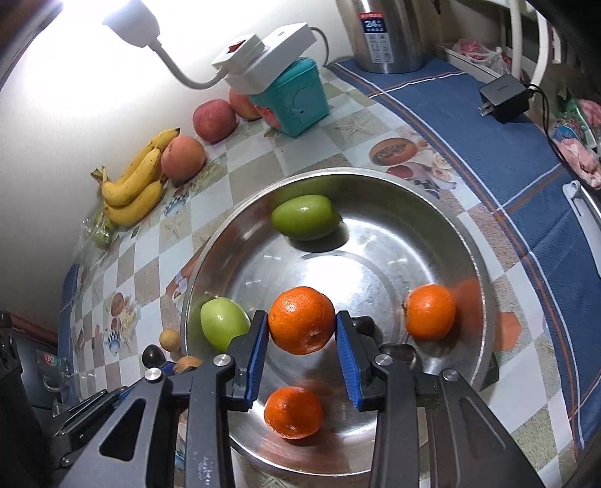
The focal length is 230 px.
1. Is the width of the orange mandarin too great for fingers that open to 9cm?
No.
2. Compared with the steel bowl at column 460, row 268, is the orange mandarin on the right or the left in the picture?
Left.
